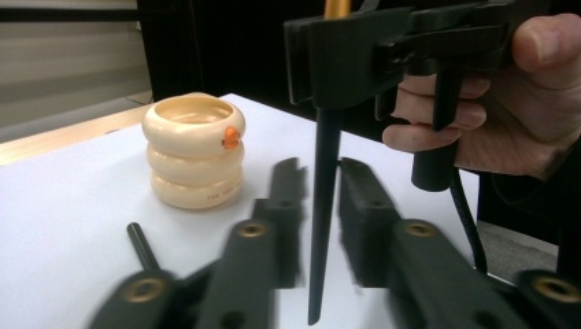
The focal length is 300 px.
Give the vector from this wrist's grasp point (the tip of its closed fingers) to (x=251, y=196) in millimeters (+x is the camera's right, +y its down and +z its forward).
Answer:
(-56, 30, 240)

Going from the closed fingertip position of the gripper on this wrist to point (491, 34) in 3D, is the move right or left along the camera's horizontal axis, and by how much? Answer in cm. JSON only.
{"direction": "right", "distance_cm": 5.7}

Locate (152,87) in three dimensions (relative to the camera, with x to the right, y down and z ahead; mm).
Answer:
(-633, -358, 1361)

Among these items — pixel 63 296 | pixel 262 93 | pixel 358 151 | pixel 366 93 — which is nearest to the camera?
pixel 366 93

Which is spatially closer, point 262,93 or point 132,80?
point 262,93

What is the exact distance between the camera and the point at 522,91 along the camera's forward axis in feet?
0.524

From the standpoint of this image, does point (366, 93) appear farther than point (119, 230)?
No

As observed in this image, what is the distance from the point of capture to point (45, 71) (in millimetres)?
1284

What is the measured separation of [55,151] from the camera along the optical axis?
15.16 inches

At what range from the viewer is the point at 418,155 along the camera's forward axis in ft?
0.590

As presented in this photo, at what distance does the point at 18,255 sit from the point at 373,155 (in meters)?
0.437

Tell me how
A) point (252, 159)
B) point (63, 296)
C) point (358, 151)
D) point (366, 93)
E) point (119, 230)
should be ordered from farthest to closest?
point (358, 151) > point (252, 159) > point (119, 230) > point (63, 296) > point (366, 93)

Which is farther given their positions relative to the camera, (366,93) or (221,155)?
(221,155)

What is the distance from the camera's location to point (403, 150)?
0.571 ft

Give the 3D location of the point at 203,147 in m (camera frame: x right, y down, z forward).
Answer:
(-0.081, -0.016, 0.278)

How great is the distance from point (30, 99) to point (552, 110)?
1696 mm

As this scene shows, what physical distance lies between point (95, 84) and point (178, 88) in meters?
0.442

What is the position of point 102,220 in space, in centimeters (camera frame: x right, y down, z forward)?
(-18.6, 5.5, 29.2)

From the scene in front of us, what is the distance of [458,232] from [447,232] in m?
0.015

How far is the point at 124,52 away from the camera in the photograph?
1554mm

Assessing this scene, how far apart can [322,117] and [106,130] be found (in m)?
0.500

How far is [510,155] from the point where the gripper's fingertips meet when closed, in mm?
148

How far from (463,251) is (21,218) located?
0.445 m

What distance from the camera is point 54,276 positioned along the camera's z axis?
23.6cm

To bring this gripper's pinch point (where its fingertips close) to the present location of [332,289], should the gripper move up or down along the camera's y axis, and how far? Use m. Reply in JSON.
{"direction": "down", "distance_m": 0.101}

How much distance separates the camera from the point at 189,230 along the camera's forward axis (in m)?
0.295

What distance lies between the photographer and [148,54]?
1282 millimetres
